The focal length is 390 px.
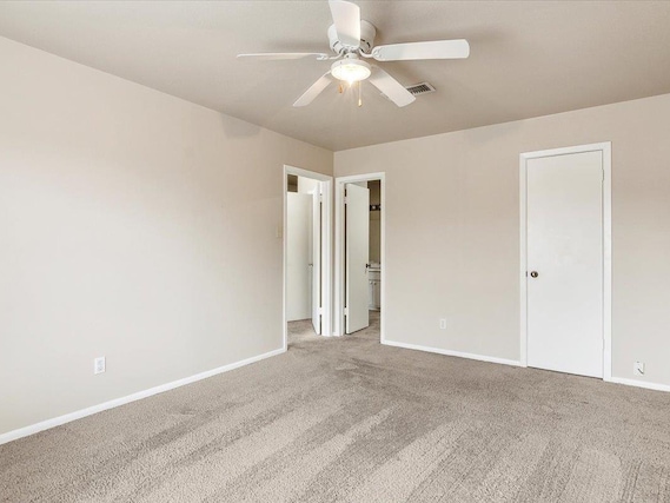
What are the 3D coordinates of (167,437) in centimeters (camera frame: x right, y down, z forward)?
(-107, 119, 250)

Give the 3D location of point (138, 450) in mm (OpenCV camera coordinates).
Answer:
(-1176, 1190, 2341)

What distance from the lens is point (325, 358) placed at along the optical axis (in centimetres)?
426

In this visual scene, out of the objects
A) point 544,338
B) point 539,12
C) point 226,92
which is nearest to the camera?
point 539,12

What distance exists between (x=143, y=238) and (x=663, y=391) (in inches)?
176

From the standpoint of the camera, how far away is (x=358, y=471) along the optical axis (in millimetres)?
2122

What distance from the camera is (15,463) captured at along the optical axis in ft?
7.22

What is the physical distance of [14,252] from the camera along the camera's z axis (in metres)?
2.47

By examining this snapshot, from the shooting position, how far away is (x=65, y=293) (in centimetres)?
271

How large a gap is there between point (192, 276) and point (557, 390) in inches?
131

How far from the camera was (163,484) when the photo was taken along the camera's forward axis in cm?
200

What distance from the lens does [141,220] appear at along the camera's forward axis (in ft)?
10.4

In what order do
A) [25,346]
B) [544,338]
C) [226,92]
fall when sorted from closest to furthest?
[25,346] < [226,92] < [544,338]

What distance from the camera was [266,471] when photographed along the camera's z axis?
2126mm

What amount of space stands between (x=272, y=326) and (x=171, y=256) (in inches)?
58.4

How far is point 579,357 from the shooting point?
3.71 m

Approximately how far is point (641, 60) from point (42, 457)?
14.9ft

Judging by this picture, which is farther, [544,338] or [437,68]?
[544,338]

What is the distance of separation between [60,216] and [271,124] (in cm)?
218

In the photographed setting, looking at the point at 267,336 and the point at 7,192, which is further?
the point at 267,336

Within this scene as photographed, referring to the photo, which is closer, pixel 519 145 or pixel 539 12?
pixel 539 12

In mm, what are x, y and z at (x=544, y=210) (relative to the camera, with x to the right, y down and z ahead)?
(2062, -405, 3885)

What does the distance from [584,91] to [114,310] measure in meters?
4.12
